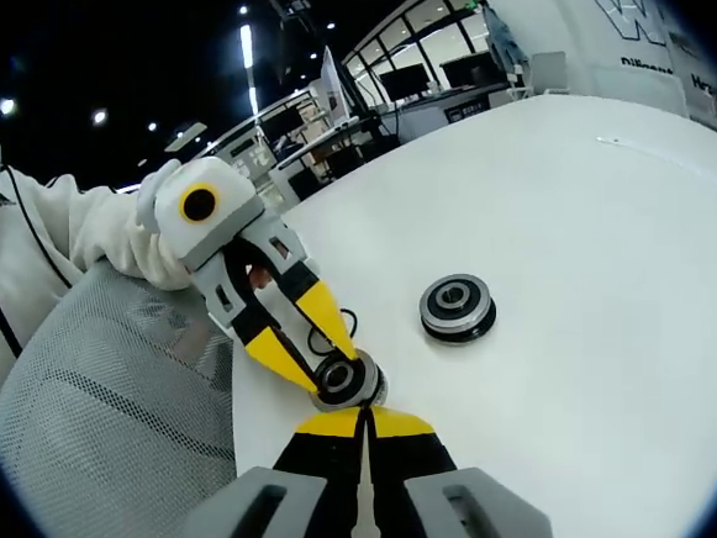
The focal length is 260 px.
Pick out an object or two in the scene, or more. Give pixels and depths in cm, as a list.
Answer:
- wheel (346, 379): 12.8 cm

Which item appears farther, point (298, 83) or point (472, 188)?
point (298, 83)

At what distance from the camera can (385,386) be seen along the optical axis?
0.132m

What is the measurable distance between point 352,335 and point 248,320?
0.073 m

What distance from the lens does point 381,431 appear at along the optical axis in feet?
0.256

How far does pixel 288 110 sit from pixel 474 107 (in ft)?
8.335

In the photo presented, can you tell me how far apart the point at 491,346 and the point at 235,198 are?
184mm

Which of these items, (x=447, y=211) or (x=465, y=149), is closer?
(x=447, y=211)

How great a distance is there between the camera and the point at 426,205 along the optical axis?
28.8cm

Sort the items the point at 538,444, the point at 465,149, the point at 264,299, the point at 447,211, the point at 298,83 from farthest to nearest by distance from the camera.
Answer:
1. the point at 298,83
2. the point at 465,149
3. the point at 264,299
4. the point at 447,211
5. the point at 538,444

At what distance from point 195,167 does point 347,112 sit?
0.628 m

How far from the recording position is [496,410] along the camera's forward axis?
0.313 ft

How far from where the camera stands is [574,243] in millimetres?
142

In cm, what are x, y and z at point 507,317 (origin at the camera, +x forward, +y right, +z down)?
(13.1, 8.6, 2.7)

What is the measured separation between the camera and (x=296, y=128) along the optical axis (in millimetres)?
3265

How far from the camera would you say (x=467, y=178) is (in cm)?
30.0

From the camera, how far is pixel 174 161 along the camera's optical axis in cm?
16.1

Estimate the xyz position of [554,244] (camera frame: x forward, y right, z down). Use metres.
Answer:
(0.151, 0.142, -0.020)
